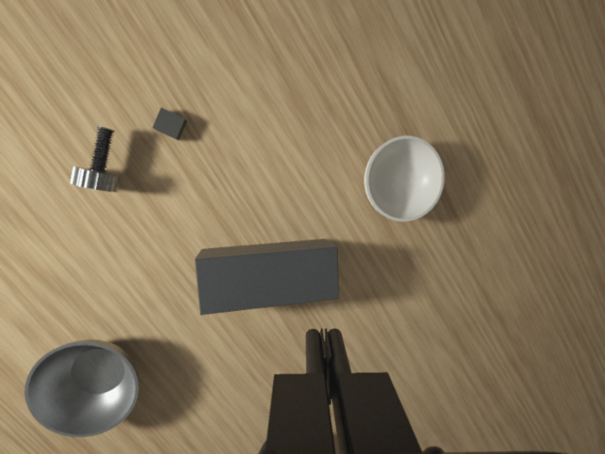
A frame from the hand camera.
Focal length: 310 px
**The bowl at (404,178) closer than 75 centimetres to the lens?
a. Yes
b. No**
a. Yes

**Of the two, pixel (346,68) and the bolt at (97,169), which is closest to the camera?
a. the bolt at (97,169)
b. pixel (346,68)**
a. the bolt at (97,169)

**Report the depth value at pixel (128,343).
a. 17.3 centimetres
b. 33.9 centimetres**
b. 33.9 centimetres

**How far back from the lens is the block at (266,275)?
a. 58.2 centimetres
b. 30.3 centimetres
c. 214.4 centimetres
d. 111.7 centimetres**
b. 30.3 centimetres

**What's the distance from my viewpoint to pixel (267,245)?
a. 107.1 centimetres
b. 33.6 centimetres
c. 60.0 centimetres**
b. 33.6 centimetres

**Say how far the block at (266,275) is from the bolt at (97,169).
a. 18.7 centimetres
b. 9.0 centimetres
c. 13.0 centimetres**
a. 18.7 centimetres

